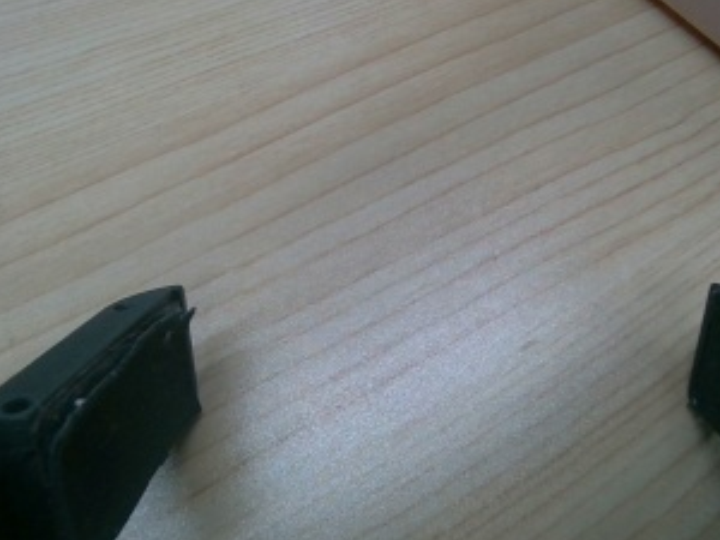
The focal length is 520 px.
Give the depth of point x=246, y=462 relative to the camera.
9.9 cm.

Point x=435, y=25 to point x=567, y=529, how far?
13.0 cm.

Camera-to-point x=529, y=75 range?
13.8 cm.

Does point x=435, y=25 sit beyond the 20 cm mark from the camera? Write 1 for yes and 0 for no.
0

